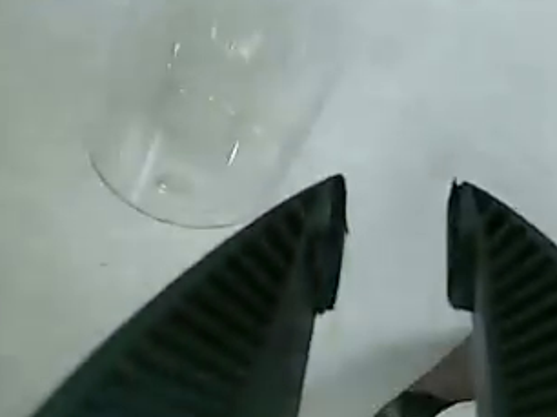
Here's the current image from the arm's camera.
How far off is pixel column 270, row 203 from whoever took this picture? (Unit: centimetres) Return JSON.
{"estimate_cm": 21.6}
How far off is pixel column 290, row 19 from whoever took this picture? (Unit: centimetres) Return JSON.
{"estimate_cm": 18.1}
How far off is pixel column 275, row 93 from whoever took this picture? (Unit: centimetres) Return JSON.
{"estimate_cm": 19.4}
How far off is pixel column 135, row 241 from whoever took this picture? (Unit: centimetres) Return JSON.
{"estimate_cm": 23.2}
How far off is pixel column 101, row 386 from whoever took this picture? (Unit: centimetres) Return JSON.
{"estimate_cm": 9.6}
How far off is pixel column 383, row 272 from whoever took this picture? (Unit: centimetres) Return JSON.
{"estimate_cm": 22.7}
